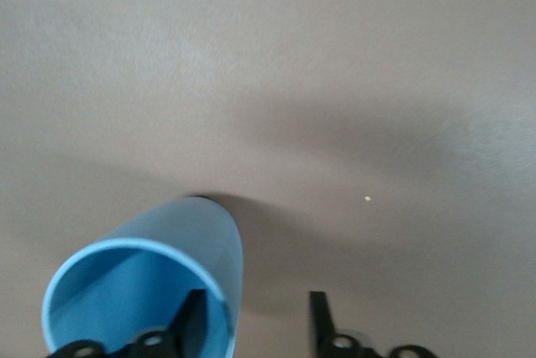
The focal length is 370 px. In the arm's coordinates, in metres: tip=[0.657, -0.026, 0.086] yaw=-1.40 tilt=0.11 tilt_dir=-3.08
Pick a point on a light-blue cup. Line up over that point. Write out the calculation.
Light-blue cup: pixel (166, 277)
Spot straight below the gripper: (265, 254)
Gap right in the image ≈ -0.059 m
Gap up in the image ≈ -0.004 m
Image right, in the arm's axes = (cos(yaw), sin(yaw)) = (cos(-1.40), sin(-1.40)) = (0.170, -0.985)
Image up, in the arm's axes = (-sin(yaw), cos(yaw)) = (0.985, 0.170)
Move = gap right * image right + gap up * image up = -0.059 * (0.170, -0.985) + (-0.004) * (0.985, 0.170) = (-0.014, 0.057) m
Goal = tip + move = (0.657, -0.026) + (-0.014, 0.057) = (0.643, 0.031) m
Length of the move = sqrt((-0.014)^2 + 0.057^2) = 0.059 m
Lined up before moving (within 0.02 m)? 0.059 >= 0.02, so no
